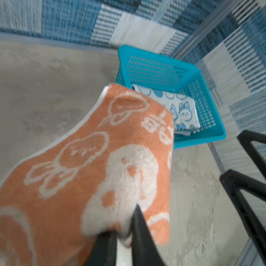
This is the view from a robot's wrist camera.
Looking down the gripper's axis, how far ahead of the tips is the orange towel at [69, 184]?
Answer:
0.7 centimeters.
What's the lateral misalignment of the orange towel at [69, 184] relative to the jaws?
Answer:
Left: 3.3 centimeters.
